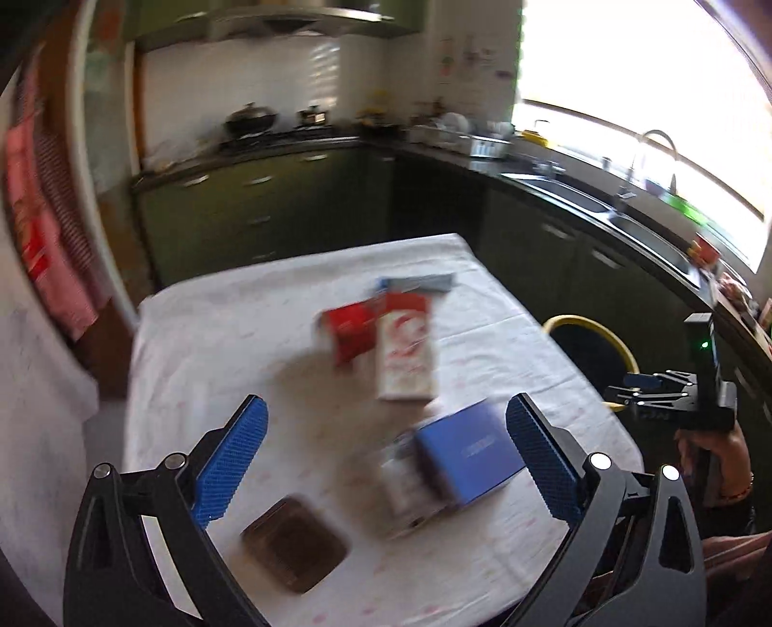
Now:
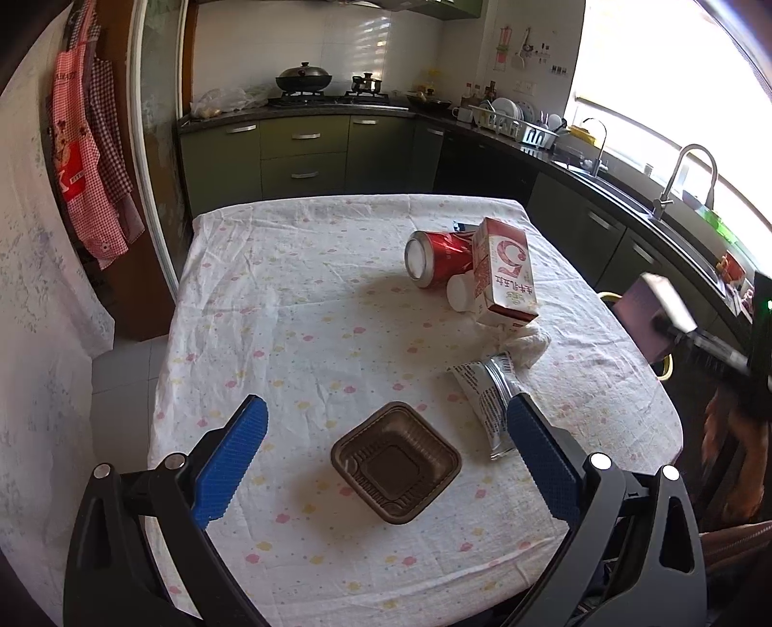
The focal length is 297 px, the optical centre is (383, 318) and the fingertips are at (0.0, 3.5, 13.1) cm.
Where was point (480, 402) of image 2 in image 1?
[382, 484]
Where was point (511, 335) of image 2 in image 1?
[414, 414]
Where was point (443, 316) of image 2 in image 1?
[351, 397]
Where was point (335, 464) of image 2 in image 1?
[247, 545]
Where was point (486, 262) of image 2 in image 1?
[379, 347]
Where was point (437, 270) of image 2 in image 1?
[339, 353]
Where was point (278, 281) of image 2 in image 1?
[206, 373]
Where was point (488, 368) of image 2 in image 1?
[390, 451]
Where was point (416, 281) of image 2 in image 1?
[328, 360]
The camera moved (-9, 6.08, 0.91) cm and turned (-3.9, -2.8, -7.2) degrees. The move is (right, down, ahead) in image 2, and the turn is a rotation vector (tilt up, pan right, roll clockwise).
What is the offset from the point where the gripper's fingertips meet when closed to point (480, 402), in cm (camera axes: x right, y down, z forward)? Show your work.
Same point in image 1: (382, 484)
Lens distortion: too large to triangulate
Estimated depth ≈ 22.4 cm
Right of the camera ≈ 7.9 cm
Down from the camera ≈ 6.8 cm
Offset = (right, down, depth) - fingertips = (7.9, 6.8, 22.4) - (0.0, 3.5, 13.1) = (7.9, 3.3, 9.3) cm
Between the fingers? no
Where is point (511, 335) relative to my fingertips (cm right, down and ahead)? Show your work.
Same point in image 1: (414, 414)
Lens distortion: too large to triangulate
Estimated depth ≈ 25.9 cm
Right of the camera ≈ 12.0 cm
Down from the camera ≈ 1.7 cm
Offset = (right, down, depth) - fingertips = (12.0, 1.7, 25.9) - (0.0, 3.5, 13.1) = (12.0, -1.8, 12.8) cm
Between the fingers? no
